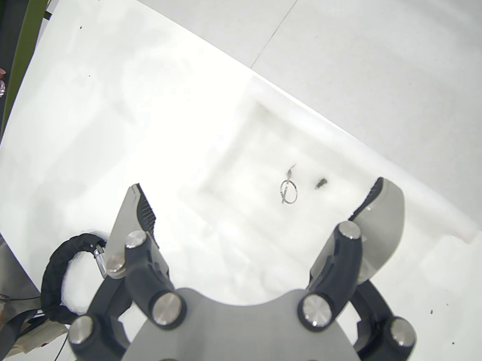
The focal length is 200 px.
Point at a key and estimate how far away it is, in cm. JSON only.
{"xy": [289, 185], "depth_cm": 23.1}
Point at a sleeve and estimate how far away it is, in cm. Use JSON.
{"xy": [57, 260], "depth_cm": 33.2}
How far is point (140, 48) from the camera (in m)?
0.287
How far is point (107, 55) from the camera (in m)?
0.305
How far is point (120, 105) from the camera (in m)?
0.302
